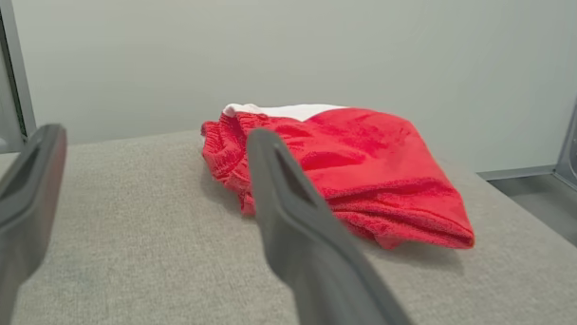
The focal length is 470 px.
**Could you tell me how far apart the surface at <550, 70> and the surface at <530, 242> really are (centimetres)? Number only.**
66.1

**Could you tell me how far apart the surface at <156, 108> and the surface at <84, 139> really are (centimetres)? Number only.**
12.6

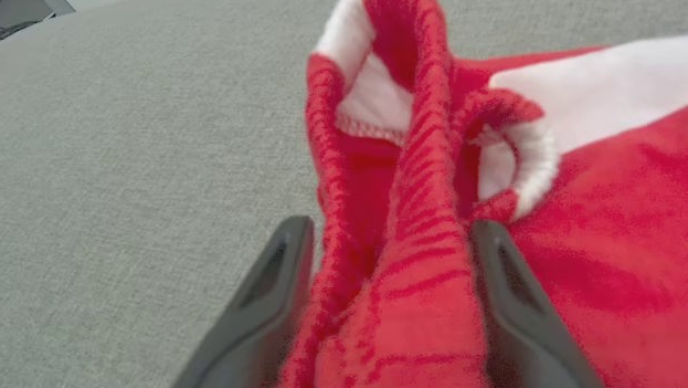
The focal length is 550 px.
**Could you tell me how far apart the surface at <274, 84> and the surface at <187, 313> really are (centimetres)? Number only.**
11.5

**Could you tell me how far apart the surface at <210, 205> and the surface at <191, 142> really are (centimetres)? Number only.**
4.7

